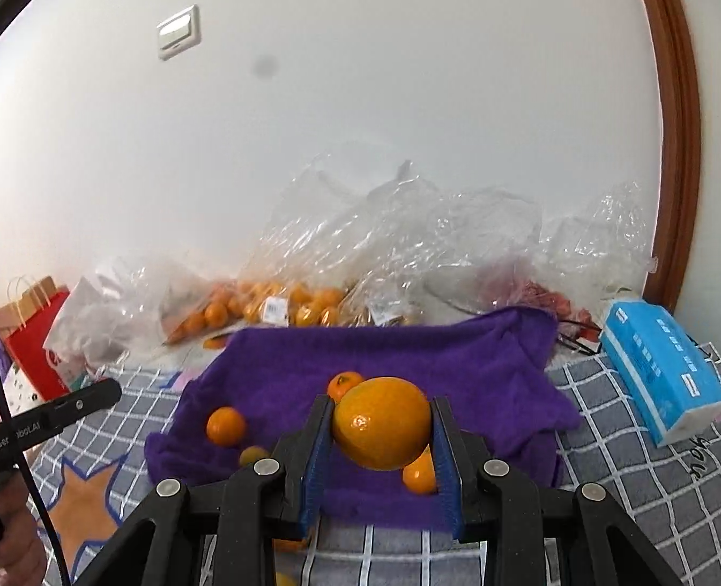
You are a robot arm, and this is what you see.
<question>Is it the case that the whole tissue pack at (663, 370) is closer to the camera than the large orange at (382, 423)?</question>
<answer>No</answer>
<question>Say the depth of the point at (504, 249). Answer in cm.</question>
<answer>Close to 29.9 cm.</answer>
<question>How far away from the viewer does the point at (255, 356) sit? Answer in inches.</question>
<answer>It's 15.1 in away.</answer>
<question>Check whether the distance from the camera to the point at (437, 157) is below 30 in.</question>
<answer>Yes</answer>
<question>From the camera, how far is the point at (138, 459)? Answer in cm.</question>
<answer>Looks like 27.2 cm.</answer>
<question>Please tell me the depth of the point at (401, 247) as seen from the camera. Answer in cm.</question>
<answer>Depth: 39.3 cm.</answer>
